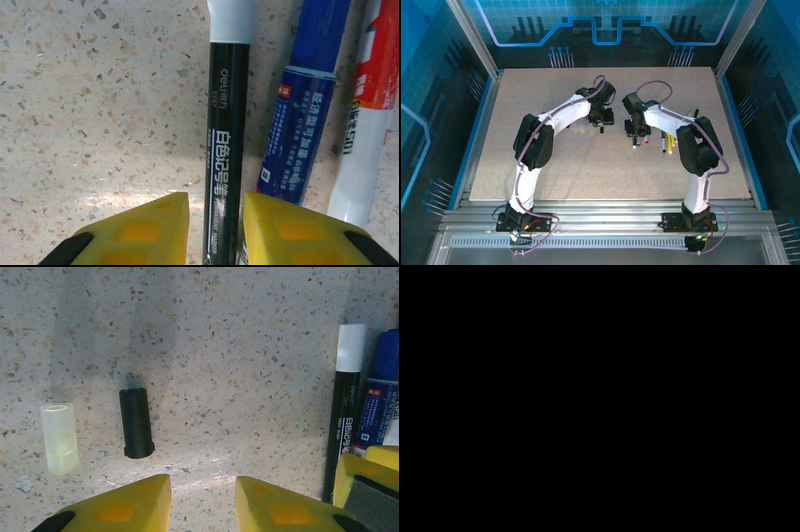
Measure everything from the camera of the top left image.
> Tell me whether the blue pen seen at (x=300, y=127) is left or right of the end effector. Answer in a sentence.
The side of the gripper that the blue pen seen at (x=300, y=127) is on is the right.
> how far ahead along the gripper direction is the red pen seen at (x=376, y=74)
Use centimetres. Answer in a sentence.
Along where the gripper points, the separation between its tips and the red pen seen at (x=376, y=74) is 1.8 centimetres.
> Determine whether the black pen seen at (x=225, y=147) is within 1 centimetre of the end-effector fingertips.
no
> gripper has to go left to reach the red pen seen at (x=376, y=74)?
no
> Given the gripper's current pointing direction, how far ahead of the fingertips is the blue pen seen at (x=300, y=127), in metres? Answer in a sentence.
For the fingertips to be even with the blue pen seen at (x=300, y=127), the arm must advance 0.010 metres.
